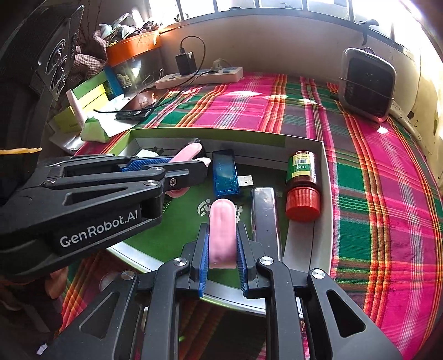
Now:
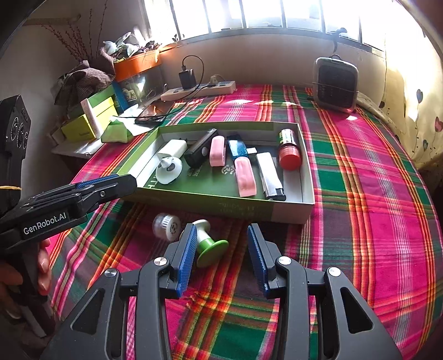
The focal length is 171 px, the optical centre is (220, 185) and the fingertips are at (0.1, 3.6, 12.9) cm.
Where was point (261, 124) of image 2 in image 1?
[267, 136]
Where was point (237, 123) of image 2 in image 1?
[232, 132]
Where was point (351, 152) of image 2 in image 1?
[384, 188]
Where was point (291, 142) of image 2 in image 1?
[307, 176]
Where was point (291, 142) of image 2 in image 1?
[308, 176]
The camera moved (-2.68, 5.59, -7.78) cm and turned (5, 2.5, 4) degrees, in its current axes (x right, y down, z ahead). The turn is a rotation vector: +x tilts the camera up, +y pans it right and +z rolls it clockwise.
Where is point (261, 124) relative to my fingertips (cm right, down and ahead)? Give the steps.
Match in image 1: (267, 136)
Lens distortion: too large to triangulate
Depth ≈ 23.9 cm
Right of the camera ≈ 6.2 cm
Down from the camera ≈ -9.2 cm
Offset = (right, down, depth) − fingertips = (6.2, -9.2, 23.9) − (0.1, 3.6, 12.9) = (6.1, -12.8, 11.0) cm
Between the fingers? no
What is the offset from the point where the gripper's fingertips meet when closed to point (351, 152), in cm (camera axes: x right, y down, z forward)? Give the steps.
Match in image 1: (384, 188)
Lens distortion: too large to triangulate
Depth ≈ 21.7 cm
Right of the camera ≈ 21.7 cm
Down from the camera ≈ -5.5 cm
Offset = (right, down, depth) − fingertips = (21.7, -5.5, 21.7) − (0.1, 3.6, 12.9) = (21.6, -9.1, 8.8) cm
Between the fingers? no
